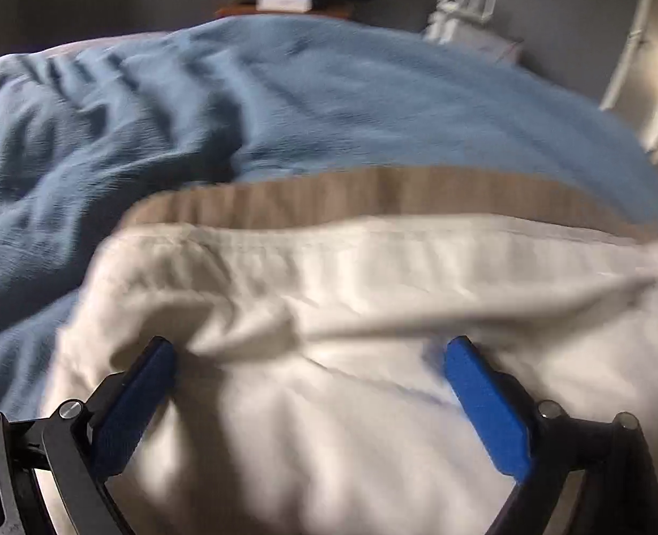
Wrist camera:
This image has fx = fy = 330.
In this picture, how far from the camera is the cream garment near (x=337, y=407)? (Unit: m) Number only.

0.11

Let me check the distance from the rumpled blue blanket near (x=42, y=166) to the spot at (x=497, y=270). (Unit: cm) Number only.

35

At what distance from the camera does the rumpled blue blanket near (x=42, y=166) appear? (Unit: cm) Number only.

20

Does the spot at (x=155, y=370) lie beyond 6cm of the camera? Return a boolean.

True

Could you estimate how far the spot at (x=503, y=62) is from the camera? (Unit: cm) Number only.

39

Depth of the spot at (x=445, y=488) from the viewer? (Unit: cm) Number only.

9

